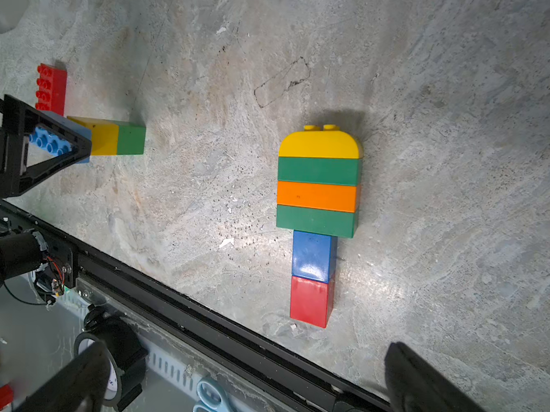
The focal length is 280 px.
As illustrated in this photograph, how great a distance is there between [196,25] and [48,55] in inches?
10.76

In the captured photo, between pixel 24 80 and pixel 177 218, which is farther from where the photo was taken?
pixel 24 80

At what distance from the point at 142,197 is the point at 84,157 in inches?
4.27

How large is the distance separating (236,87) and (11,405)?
86.6cm

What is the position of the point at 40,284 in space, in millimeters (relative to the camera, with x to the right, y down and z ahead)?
(-411, 127, 441)

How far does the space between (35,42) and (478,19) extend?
54.0 centimetres

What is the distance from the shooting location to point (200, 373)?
34.2 cm

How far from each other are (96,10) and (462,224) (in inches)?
17.76

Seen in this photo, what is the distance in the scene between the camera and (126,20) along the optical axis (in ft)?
1.02

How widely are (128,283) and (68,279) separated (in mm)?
132

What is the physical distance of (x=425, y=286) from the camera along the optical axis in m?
0.24

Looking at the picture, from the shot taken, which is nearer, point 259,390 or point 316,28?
point 316,28

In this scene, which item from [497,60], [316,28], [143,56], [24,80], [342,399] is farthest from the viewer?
[24,80]

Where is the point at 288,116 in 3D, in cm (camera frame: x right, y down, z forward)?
(1.1, -7.7, 25.9)

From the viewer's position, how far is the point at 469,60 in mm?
209

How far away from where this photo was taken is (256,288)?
11.82 inches

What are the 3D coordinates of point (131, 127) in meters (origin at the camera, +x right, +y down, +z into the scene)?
(-0.168, -0.085, 0.303)

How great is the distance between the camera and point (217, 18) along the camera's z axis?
0.882 ft

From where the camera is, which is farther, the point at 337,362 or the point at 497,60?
the point at 337,362

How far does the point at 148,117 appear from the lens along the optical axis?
320 mm

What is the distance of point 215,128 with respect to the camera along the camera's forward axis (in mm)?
289

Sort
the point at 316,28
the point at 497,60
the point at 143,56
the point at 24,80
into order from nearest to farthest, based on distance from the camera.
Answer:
the point at 497,60, the point at 316,28, the point at 143,56, the point at 24,80

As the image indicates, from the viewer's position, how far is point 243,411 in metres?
0.32
